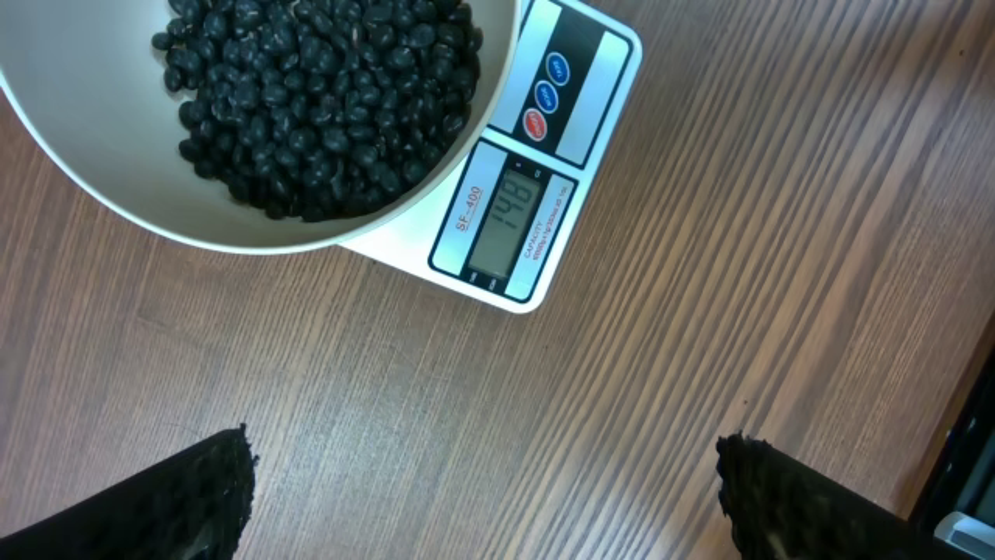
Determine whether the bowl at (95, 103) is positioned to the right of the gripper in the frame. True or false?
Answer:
False
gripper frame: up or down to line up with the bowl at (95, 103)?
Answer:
Up
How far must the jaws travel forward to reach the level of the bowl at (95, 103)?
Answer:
0.121m
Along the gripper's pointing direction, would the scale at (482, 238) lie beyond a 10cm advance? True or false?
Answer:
True
